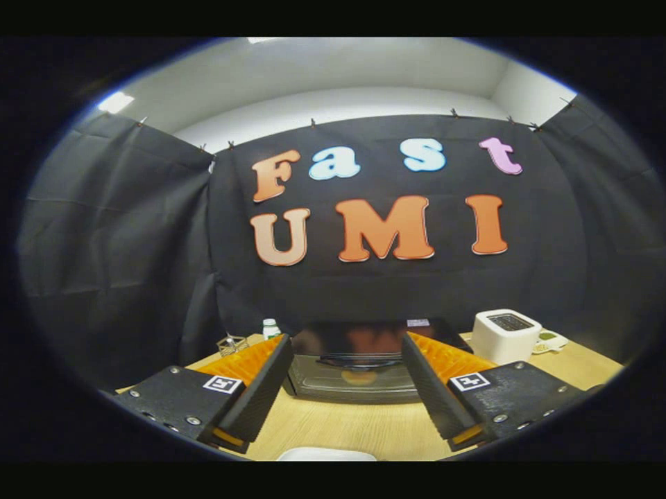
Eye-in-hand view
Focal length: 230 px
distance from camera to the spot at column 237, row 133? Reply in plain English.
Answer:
The camera sees the spot at column 237, row 133 at a depth of 66.8 inches.
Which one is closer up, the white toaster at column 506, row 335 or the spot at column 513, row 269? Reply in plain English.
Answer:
Of the two, the white toaster at column 506, row 335 and the spot at column 513, row 269, the one nearest the camera is the white toaster at column 506, row 335.
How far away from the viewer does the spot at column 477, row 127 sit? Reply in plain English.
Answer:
Measured from the camera, the spot at column 477, row 127 is 30.4 inches away.
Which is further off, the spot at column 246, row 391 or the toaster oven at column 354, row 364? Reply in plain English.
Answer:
Out of the spot at column 246, row 391 and the toaster oven at column 354, row 364, the one further from the camera is the toaster oven at column 354, row 364.
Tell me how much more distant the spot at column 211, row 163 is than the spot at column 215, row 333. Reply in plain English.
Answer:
From the viewpoint, the spot at column 211, row 163 is farther than the spot at column 215, row 333 by approximately 8.0 inches.
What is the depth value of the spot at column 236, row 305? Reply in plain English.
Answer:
The camera sees the spot at column 236, row 305 at a depth of 41.2 inches.
